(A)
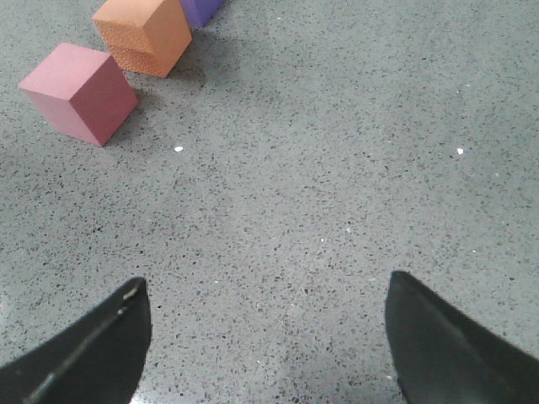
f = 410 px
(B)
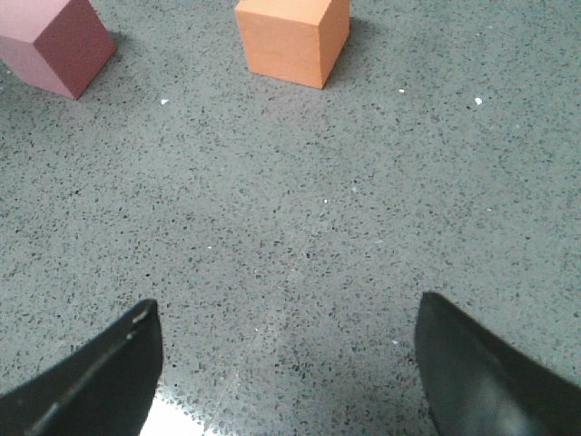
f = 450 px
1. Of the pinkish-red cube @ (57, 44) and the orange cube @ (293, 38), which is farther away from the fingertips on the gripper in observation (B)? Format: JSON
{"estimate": "pinkish-red cube"}
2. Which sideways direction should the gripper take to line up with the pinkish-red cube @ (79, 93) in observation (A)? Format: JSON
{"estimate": "left"}
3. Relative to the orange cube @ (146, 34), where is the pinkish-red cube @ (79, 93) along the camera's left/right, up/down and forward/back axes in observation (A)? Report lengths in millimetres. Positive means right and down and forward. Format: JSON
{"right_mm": -43, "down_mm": 63, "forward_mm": -39}
